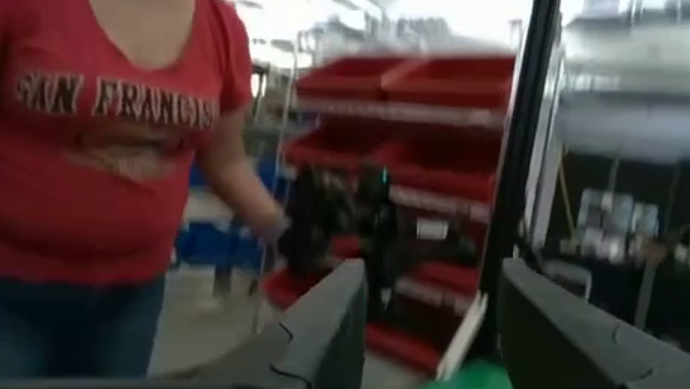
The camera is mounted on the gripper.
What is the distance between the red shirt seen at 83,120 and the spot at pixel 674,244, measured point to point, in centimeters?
74.2 cm

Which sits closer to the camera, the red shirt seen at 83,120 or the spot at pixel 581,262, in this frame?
The red shirt seen at 83,120

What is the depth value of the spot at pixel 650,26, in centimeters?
355.7 cm

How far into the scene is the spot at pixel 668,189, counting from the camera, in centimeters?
349.6 cm

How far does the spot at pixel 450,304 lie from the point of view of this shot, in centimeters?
166.7 cm

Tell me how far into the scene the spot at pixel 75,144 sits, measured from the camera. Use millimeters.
647 mm

